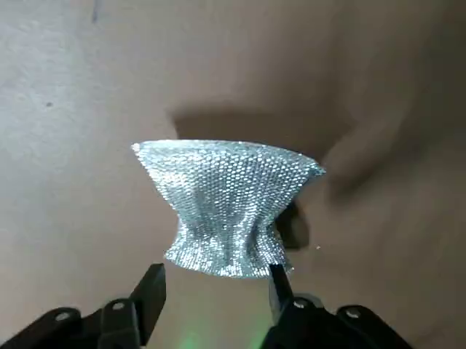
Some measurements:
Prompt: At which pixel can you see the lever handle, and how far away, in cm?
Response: This photo doesn't show any lever handle.

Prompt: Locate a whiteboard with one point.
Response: I can't see the whiteboard here.

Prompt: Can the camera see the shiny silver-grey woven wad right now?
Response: Yes

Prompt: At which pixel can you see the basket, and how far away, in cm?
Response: I can't tell, because I don't see any basket.

